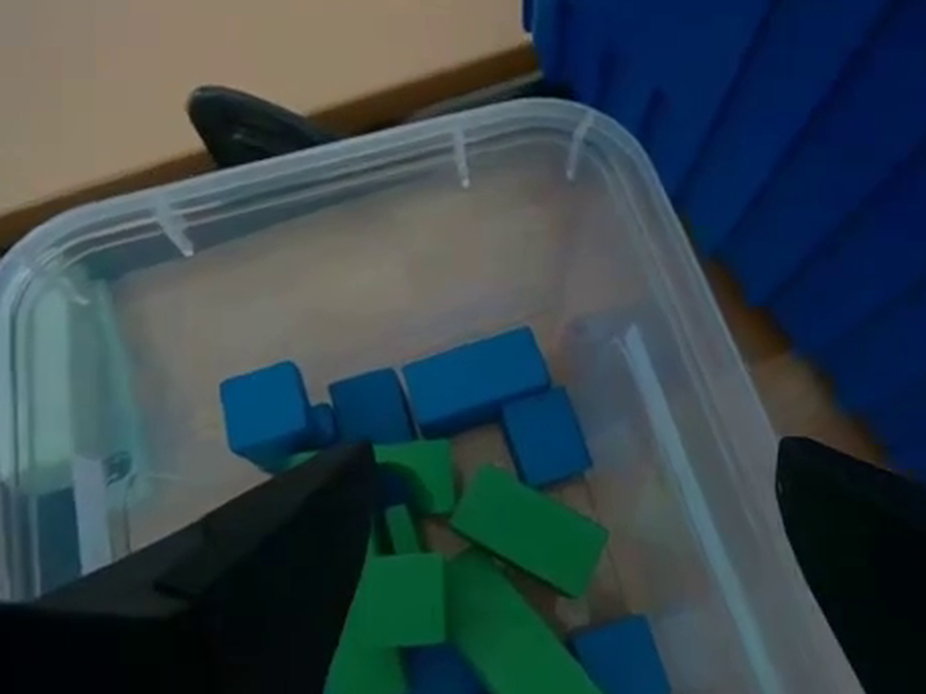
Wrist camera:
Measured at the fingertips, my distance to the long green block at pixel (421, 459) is 16 cm.
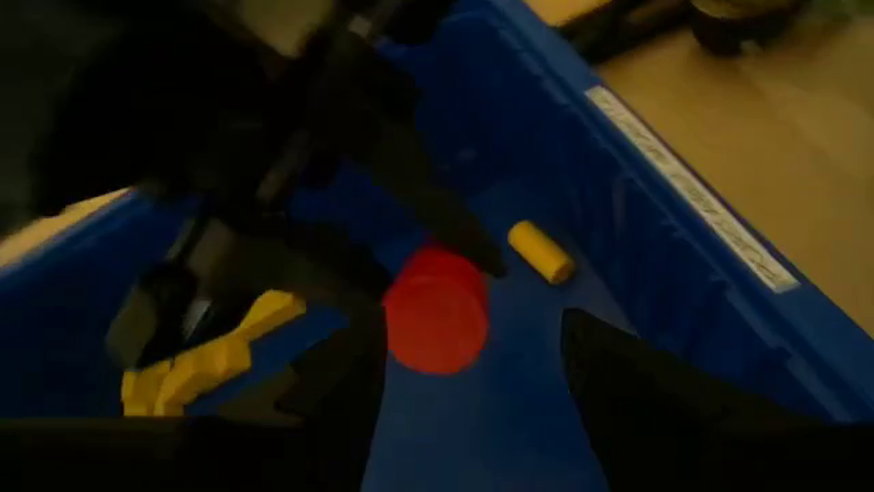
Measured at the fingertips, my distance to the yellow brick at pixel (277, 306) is 40 cm.
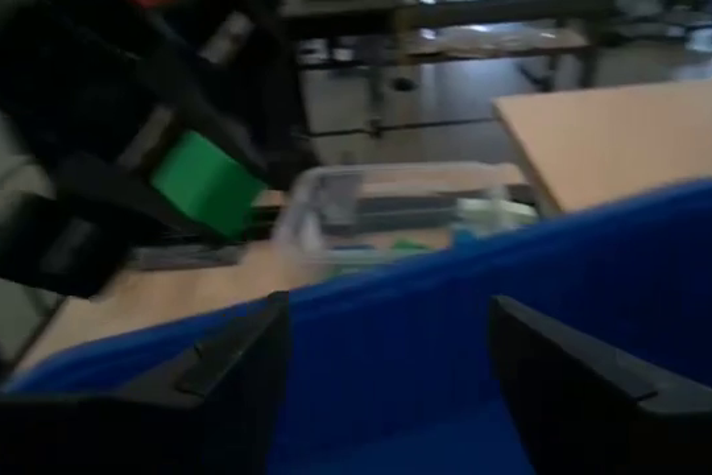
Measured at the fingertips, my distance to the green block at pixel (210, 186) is 10 cm.
